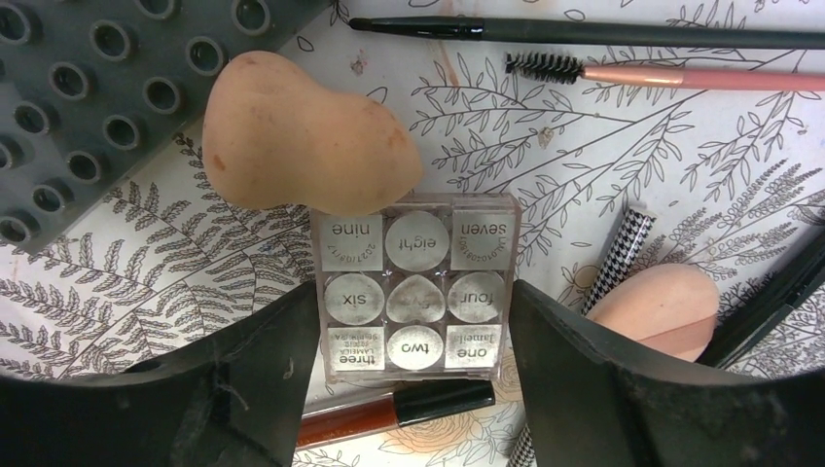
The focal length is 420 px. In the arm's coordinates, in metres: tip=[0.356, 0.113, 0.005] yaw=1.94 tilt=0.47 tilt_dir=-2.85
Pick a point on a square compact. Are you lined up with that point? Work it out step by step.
Square compact: pixel (416, 260)
Going straight down, the gripper lands at: (414, 289)
Offset right in the image: about 0.000 m
Offset up in the image: about 0.020 m
Image right, in the arm's axes = (cos(yaw), sin(yaw)) = (cos(1.94), sin(1.94)) = (-0.361, 0.933)
Image up, in the arm's axes = (-sin(yaw), cos(yaw)) = (-0.933, -0.361)
Move = offset right * image right + offset up * image up = 0.000 * (-0.361, 0.933) + 0.020 * (-0.933, -0.361) = (-0.019, -0.007) m
New position = tip + move = (0.356, 0.113) + (-0.019, -0.007) = (0.337, 0.106) m
Length of the move = sqrt((-0.019)^2 + (-0.007)^2) = 0.02025 m
Lined up (within 0.02 m)? 0.02025 >= 0.02, so no
